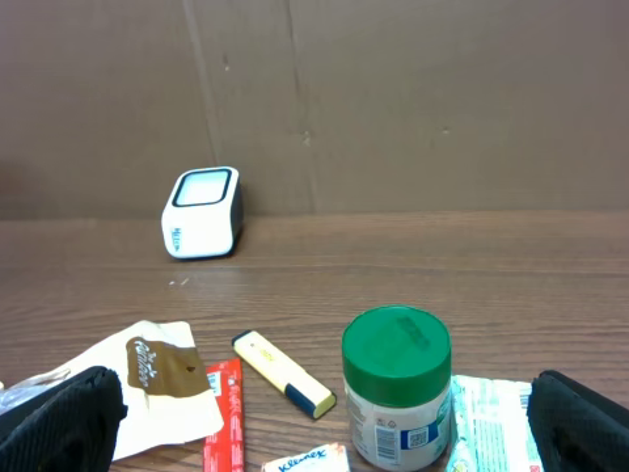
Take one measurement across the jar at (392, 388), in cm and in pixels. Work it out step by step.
Physical span ~ 5.8 cm
Edges: (346, 388), (448, 388)
Apparent span = 448 - 346 = 102 px
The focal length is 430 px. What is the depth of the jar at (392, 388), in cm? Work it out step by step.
Distance from the camera = focal length * physical span / apparent span = 430 * 5.8 / 102 = 24.5 cm
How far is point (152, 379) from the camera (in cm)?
32.6
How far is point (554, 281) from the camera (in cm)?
43.2
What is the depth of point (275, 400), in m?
0.33
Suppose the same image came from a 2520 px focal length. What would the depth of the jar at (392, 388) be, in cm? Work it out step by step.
Distance from the camera = focal length * physical span / apparent span = 2520 * 5.8 / 102 = 143.3 cm
